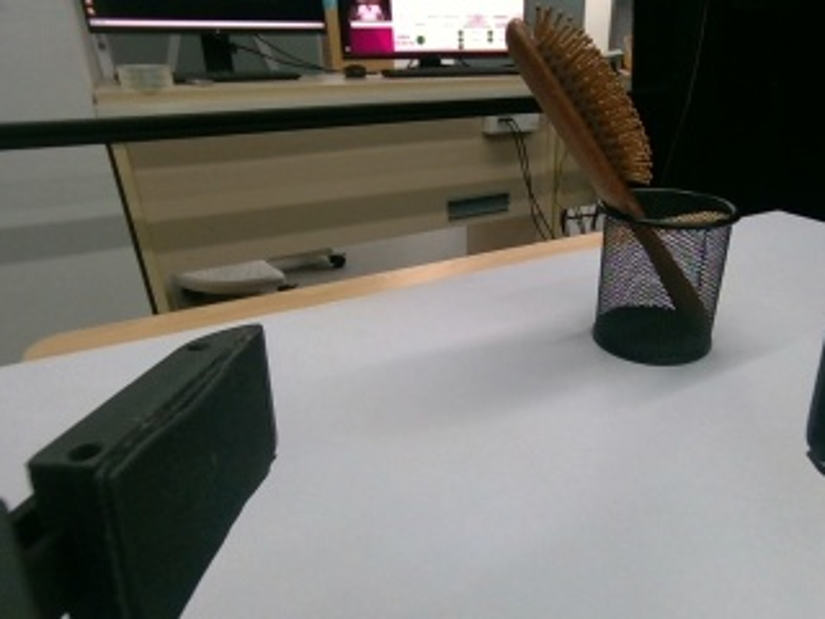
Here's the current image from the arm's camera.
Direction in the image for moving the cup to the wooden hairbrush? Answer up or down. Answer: Up.
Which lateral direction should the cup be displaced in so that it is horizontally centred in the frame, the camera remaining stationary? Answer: Left.
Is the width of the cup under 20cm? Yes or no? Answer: Yes.
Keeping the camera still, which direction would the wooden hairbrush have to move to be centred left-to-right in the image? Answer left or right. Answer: Left.
